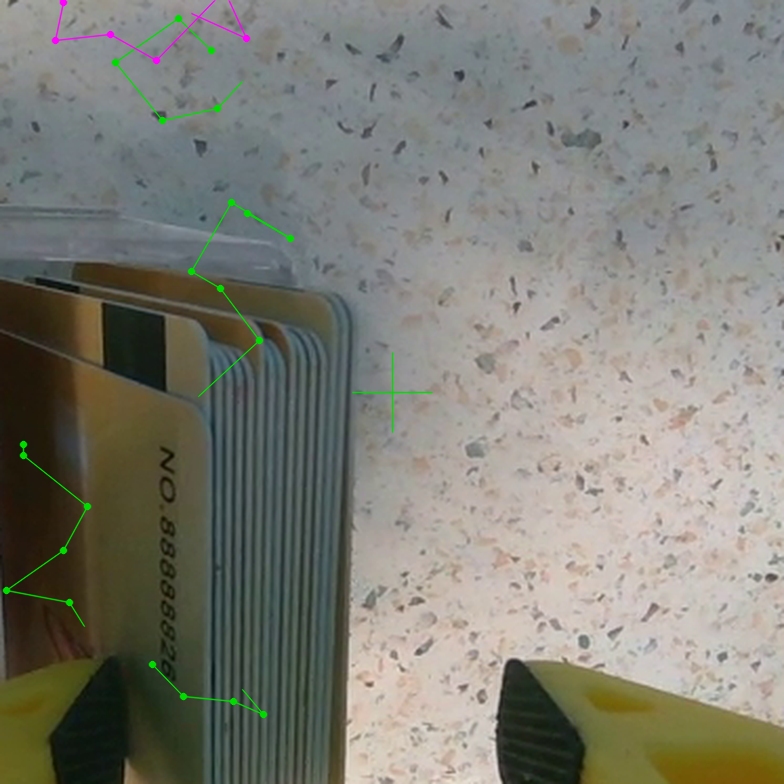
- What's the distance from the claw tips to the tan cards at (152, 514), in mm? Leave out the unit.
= 31
